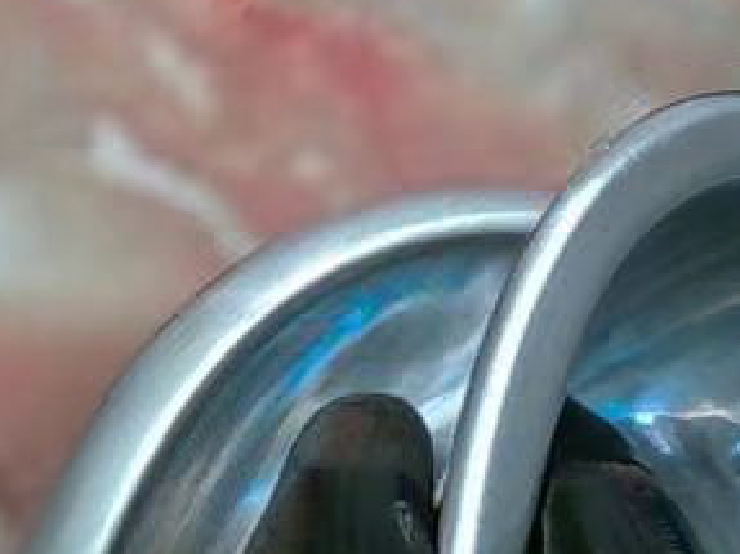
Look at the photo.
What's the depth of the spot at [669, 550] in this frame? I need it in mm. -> About 68 millimetres.
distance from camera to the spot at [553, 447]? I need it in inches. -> About 3.2 inches.
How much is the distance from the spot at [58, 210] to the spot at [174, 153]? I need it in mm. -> Roughly 27 millimetres in a straight line.
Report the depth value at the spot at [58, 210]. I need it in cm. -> Looks like 17.3 centimetres.
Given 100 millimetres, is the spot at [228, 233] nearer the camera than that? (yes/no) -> No
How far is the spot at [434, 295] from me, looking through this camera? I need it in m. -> 0.128 metres.
